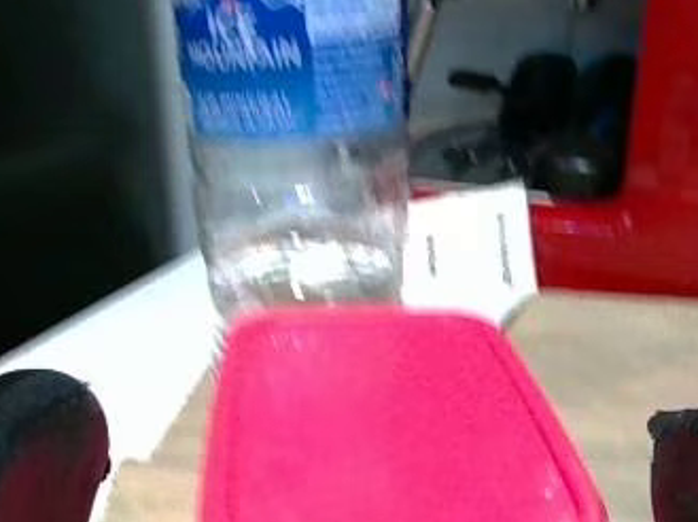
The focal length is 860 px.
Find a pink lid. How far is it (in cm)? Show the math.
Location: (395, 470)
Endpoints: (206, 465), (578, 456)
Size in the image = sqrt((578 - 206)^2 + (465 - 456)^2) = 372 px
Real size ≈ 5.8 cm
Distance = focal length * real size / size in the image = 860 * 5.8 / 372 = 13.4 cm
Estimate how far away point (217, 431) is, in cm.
14.7
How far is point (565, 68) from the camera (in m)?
0.51
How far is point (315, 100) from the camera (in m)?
0.20
